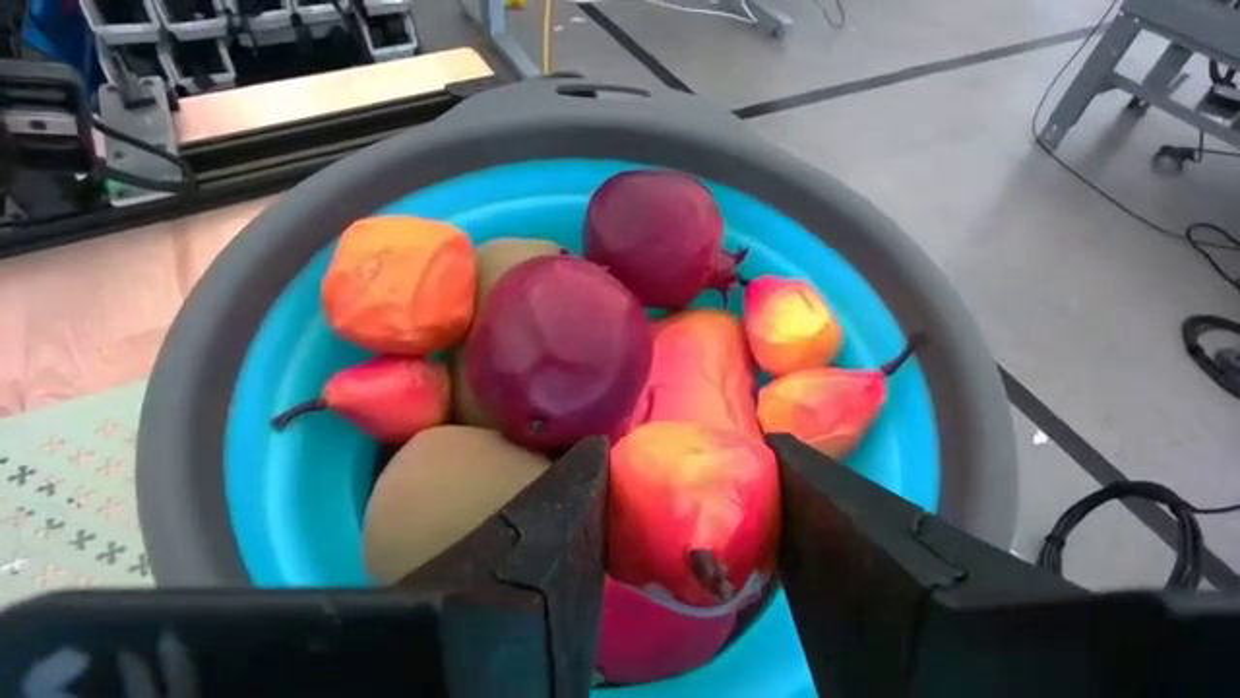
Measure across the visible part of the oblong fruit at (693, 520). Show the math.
Actual span ~ 2.6 cm
Opposite edges: (690, 603), (698, 423)
Span in pixels = sqrt((698 - 690)**2 + (603 - 423)**2) = 180 px
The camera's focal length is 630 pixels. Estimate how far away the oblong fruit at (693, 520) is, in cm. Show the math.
Distance = focal length * actual span / span in pixels = 630 * 2.6 / 180 = 9.1 cm
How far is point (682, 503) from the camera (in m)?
0.09
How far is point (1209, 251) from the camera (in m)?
2.00
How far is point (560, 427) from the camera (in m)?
0.15
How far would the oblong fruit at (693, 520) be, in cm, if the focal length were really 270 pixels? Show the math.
Distance = focal length * actual span / span in pixels = 270 * 2.6 / 180 = 3.9 cm
